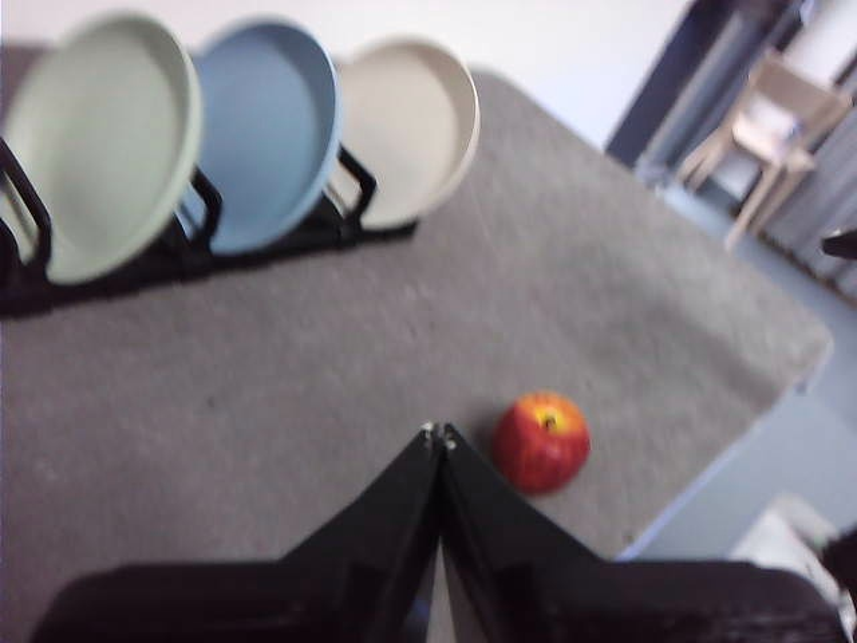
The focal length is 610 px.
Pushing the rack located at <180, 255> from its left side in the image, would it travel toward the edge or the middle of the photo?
the middle
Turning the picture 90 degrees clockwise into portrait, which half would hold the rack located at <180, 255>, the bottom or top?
top
